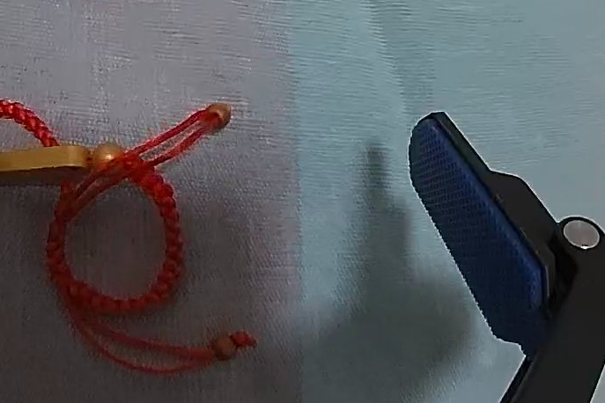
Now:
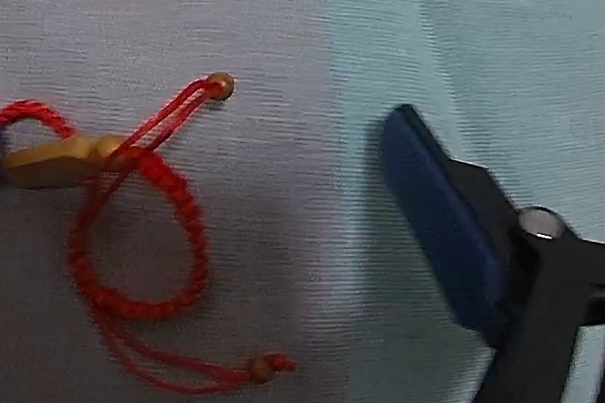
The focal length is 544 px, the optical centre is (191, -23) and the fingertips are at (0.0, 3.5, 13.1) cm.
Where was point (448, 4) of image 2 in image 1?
[402, 10]
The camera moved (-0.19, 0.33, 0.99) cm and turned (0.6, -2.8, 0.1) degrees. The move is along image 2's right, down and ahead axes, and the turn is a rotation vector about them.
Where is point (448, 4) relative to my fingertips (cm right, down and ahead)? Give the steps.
Match in image 1: (402, 10)
Lens distortion: too large to triangulate
Depth ≈ 13.8 cm
Right of the camera ≈ 7.1 cm
Down from the camera ≈ 0.8 cm
Offset = (right, down, depth) − fingertips = (7.1, 0.8, 13.8) − (0.0, 3.5, 13.1) = (7.1, -2.7, 0.7) cm
If I closed now, would that point be between the fingertips? no
